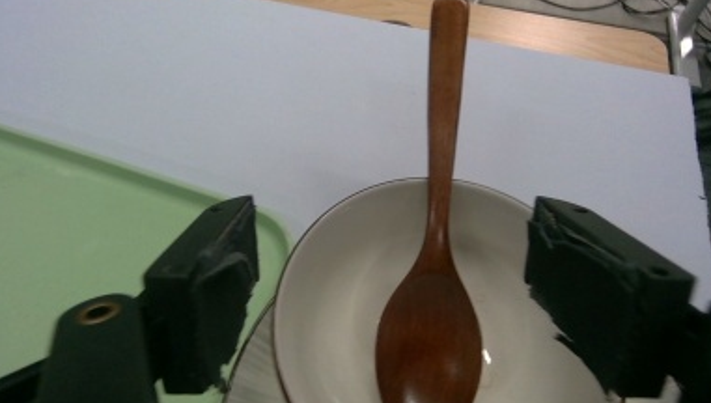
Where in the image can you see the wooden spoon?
(435,256)

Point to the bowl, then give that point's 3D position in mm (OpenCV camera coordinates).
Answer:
(336, 284), at (-8, 35, 172)

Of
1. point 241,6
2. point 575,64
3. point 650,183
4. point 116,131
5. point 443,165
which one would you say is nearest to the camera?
point 443,165

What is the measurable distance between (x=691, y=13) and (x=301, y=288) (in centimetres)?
172.2

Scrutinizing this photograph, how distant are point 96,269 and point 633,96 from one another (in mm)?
383

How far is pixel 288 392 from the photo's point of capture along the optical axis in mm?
123

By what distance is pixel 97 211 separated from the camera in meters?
0.25

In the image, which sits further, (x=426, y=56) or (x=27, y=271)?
(x=426, y=56)

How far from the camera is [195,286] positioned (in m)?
0.07

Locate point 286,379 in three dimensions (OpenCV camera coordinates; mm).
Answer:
(-21, 55, 125)

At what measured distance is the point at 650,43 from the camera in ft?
1.22

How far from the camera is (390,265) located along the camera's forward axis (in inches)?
7.15

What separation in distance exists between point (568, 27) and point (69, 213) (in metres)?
0.44

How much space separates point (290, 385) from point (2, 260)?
0.21 m

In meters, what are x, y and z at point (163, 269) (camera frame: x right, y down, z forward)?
(-0.032, 0.011, 0.068)

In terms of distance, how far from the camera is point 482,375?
6.47 inches

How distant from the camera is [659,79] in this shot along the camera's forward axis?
12.32 inches

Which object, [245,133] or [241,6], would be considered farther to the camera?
[241,6]

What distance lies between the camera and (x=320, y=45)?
353 millimetres
